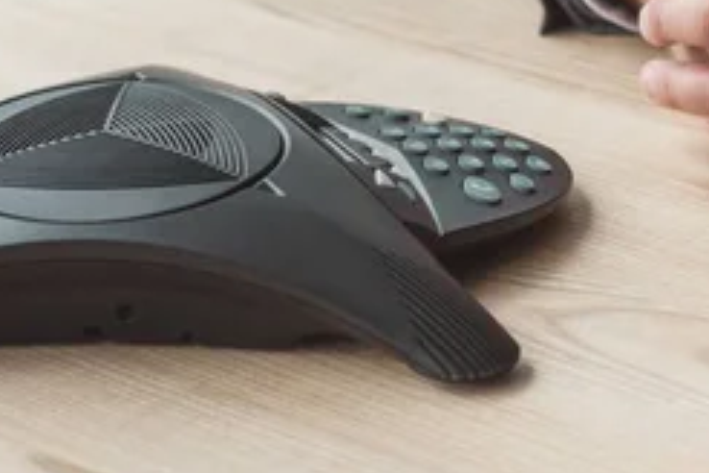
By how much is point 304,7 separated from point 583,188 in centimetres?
25

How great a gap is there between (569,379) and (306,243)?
0.11 meters

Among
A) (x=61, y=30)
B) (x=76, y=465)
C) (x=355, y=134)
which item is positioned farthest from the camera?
(x=61, y=30)

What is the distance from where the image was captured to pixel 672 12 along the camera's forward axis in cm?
105

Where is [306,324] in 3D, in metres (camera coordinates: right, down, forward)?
(-0.02, 0.03, 0.82)

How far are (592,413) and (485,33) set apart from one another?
0.37 meters

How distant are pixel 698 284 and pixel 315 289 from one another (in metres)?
0.16

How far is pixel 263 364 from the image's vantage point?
2.71ft

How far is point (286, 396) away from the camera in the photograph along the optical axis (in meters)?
0.80

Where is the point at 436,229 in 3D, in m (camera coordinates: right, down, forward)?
(0.03, 0.00, 0.86)

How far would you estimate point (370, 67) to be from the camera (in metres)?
1.07

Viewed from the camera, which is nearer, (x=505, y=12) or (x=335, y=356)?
(x=335, y=356)

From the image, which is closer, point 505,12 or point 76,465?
point 76,465

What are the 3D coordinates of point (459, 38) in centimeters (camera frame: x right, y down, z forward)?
(5, -10, 111)

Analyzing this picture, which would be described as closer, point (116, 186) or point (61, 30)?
point (116, 186)

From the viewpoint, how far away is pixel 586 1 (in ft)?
3.67

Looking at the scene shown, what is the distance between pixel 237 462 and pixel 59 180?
0.14 m

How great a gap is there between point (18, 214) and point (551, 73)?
0.35m

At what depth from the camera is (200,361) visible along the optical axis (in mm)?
830

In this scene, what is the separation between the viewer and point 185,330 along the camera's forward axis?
2.73ft

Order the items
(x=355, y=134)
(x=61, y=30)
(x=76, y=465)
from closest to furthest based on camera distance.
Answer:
(x=76, y=465) → (x=355, y=134) → (x=61, y=30)

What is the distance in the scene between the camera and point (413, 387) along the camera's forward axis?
806mm

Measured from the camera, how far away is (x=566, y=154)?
38.9 inches
